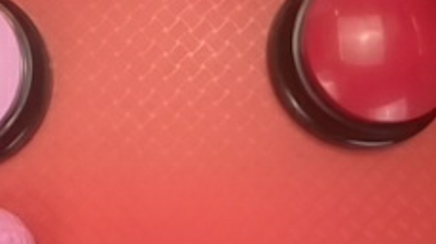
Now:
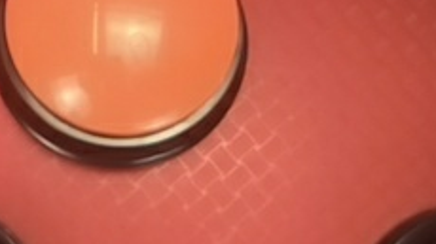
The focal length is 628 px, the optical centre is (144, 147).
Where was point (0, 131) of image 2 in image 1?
out of view
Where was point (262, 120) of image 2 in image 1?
out of view
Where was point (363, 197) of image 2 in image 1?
out of view
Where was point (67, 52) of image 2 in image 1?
out of view
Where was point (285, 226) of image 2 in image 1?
out of view
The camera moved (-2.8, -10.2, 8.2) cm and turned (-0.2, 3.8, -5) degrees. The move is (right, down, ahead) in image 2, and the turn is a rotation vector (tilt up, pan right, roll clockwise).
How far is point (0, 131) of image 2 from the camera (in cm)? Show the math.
Same point in image 1: out of view, so can't triangulate
Depth by eye ≈ 21.5 cm
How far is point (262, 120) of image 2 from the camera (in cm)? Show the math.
Same point in image 1: out of view, so can't triangulate
Depth by eye ≈ 22.3 cm
